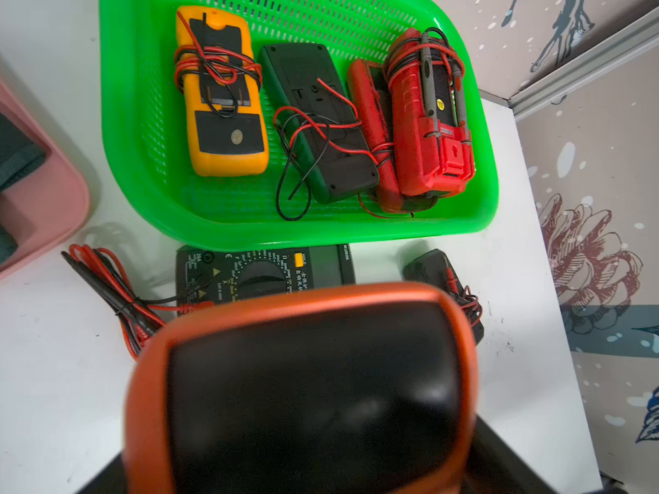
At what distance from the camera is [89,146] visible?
214 mm

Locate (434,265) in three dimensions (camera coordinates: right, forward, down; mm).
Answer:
(130, 354, 21)

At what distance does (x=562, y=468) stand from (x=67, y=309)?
2.256 feet

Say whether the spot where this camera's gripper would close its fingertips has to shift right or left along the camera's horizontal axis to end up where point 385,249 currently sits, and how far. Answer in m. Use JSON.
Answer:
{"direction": "right", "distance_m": 0.075}

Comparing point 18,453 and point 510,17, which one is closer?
point 18,453

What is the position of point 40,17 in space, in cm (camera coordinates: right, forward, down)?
(-23.8, 21.1, -17.7)

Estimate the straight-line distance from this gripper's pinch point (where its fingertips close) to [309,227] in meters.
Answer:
0.120

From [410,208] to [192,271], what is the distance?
0.776ft

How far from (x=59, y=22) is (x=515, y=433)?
0.691 metres

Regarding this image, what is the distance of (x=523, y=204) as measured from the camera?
1.855 feet

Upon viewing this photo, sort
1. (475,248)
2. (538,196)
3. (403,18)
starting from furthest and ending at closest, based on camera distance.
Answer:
(538,196), (475,248), (403,18)

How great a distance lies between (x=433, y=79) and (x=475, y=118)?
71mm

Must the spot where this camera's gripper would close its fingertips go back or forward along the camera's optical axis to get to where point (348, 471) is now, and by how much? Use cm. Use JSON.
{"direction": "back", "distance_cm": 3.6}

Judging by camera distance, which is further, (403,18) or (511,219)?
(511,219)

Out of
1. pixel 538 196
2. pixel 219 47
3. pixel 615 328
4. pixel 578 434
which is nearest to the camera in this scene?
pixel 219 47

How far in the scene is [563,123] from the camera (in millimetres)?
600

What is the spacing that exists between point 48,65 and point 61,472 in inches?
11.17

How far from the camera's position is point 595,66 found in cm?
54.3

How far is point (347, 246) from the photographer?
29.5 centimetres

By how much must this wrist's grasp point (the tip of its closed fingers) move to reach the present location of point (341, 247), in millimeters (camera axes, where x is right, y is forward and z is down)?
(17, 194, -48)

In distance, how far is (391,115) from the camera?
1.100ft

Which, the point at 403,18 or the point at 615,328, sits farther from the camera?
the point at 615,328

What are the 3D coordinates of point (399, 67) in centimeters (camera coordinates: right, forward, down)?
(7.6, 30.5, -18.5)

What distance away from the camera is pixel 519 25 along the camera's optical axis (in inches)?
19.08

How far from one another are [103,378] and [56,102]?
0.205 m

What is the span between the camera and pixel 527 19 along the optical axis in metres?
0.477

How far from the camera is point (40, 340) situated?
0.182 meters
